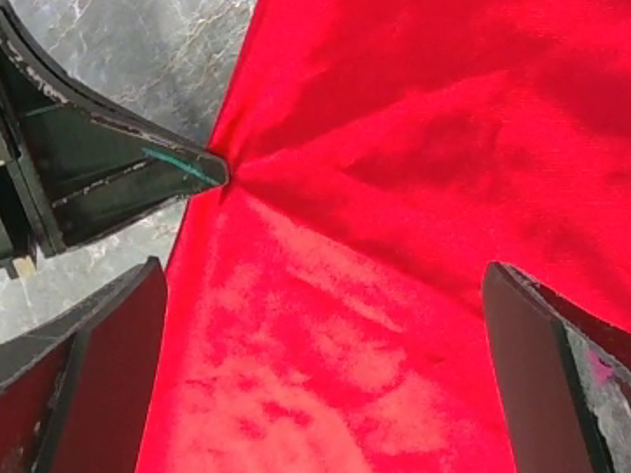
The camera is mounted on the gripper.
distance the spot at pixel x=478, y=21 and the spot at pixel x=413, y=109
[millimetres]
About 43 millimetres.
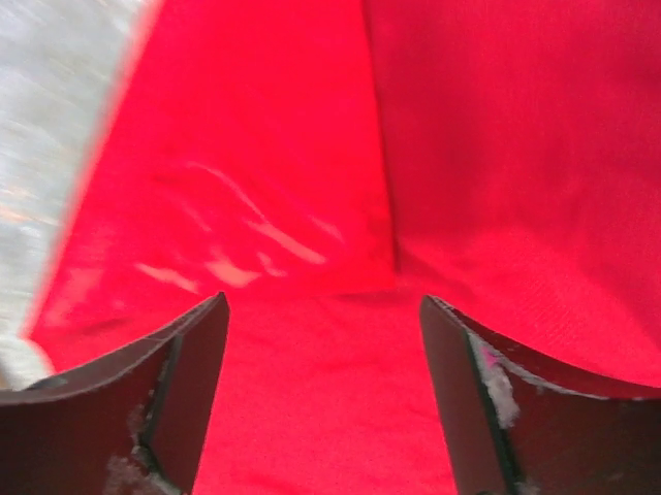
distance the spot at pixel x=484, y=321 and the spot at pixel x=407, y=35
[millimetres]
About 154 millimetres.
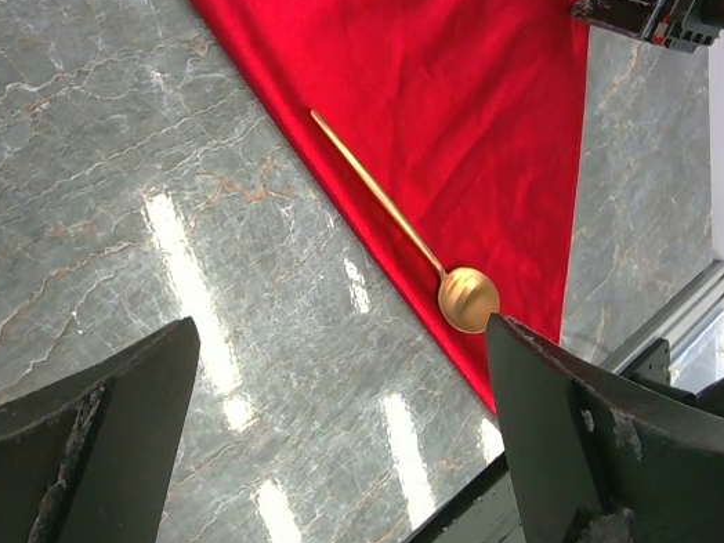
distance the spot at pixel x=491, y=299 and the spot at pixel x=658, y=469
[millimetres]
About 357 millimetres.
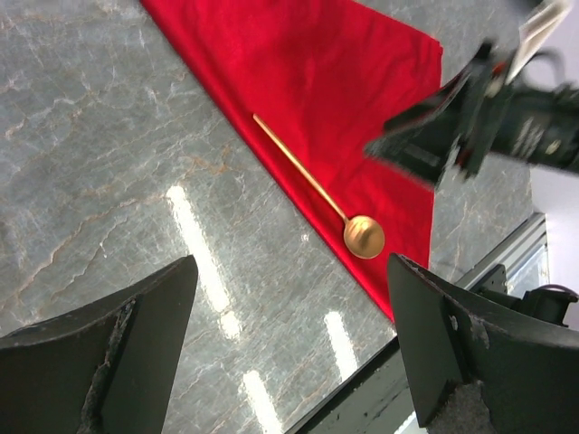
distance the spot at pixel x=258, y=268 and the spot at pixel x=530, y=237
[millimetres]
About 638 millimetres.
